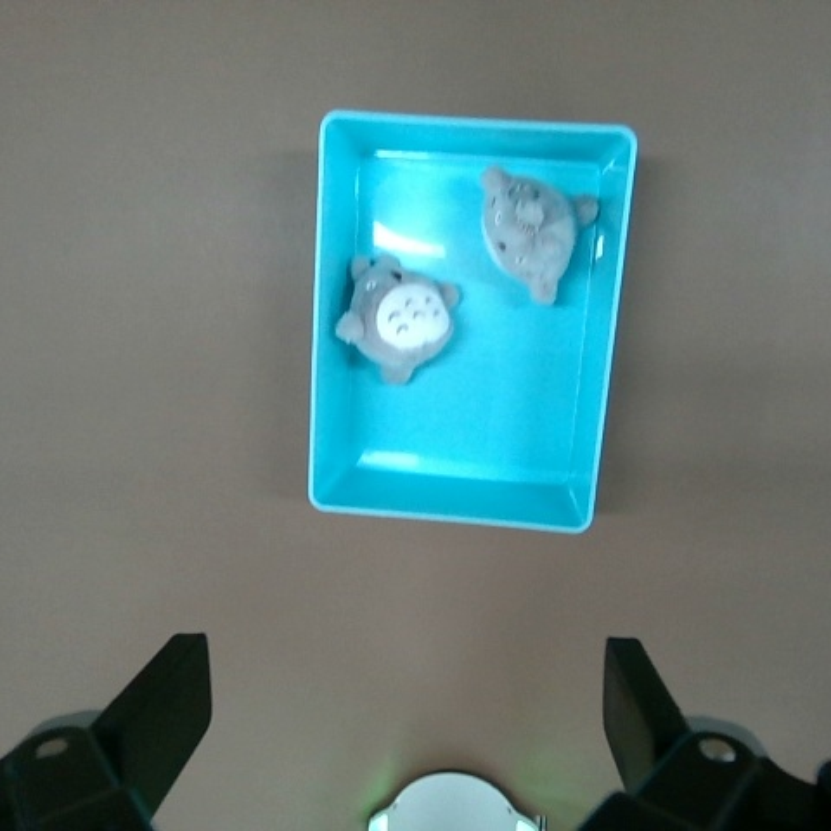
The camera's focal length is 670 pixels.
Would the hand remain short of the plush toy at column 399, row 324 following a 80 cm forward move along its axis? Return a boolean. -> False
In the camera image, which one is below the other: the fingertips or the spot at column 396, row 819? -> The spot at column 396, row 819
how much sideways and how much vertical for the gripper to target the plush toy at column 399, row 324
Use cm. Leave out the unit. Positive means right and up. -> (-3.2, 10.9)
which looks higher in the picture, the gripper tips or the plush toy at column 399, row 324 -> The plush toy at column 399, row 324
